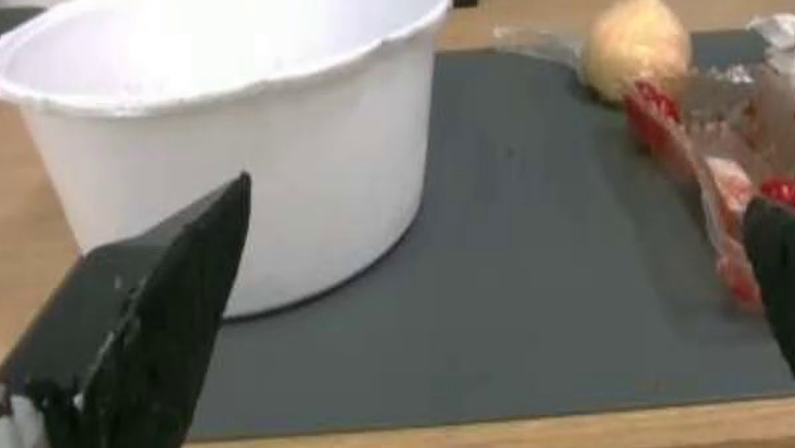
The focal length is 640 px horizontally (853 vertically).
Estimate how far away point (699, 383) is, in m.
0.256
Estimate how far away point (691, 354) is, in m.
0.268
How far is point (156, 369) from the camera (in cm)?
9.2
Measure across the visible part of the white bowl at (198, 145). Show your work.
Actual size ≈ 17.5 cm
Edge pixels: (53, 182), (429, 88)
Size in the image = √((429 − 53)² + (182 − 88)²) = 388 px
